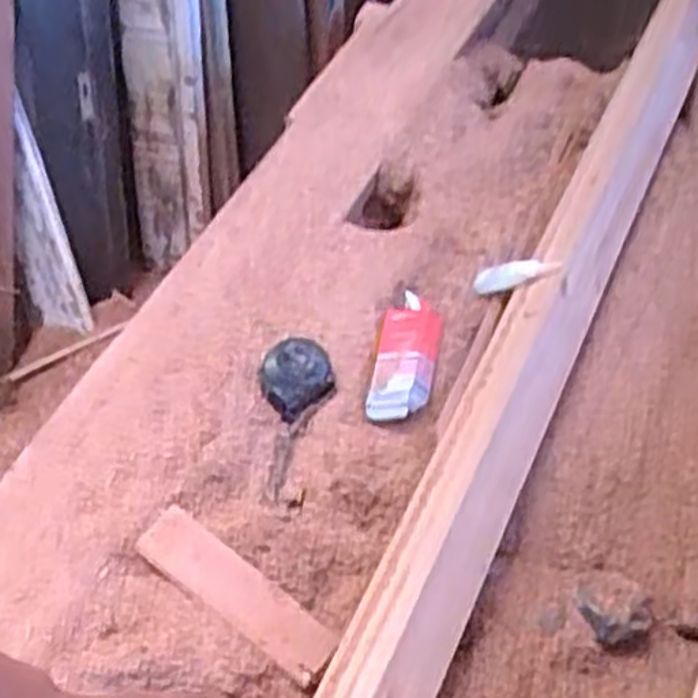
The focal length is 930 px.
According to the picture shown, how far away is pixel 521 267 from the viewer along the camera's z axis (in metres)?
0.988

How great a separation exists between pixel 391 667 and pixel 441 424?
280 millimetres

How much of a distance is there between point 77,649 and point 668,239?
30.59 inches

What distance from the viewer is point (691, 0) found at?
148.2 cm

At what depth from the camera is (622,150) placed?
1234mm

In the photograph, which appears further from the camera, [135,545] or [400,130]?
[400,130]

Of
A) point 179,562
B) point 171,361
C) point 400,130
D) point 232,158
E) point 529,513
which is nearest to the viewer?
point 179,562

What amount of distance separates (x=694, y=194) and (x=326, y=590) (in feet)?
2.302

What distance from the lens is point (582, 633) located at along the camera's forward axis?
2.450 feet

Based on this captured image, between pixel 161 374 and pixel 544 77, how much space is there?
3.093ft

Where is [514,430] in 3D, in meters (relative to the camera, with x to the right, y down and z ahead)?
(0.137, 0.070, 0.800)

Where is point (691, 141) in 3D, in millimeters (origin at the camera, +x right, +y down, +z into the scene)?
(418, -249, 1253)

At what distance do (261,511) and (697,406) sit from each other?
42.1 centimetres

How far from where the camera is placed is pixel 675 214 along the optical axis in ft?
3.673

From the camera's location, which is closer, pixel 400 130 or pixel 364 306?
pixel 364 306

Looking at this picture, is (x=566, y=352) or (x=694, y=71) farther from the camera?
(x=694, y=71)

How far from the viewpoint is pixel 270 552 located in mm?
739

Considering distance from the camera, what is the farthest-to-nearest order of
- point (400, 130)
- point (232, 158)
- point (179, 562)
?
point (232, 158) → point (400, 130) → point (179, 562)

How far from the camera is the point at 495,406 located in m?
0.837

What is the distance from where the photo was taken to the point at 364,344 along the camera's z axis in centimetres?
91.4

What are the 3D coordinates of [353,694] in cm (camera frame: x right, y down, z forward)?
(0.4, 23.3, 61.0)

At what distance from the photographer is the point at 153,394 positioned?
2.789 ft

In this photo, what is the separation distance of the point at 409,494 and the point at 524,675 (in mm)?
176
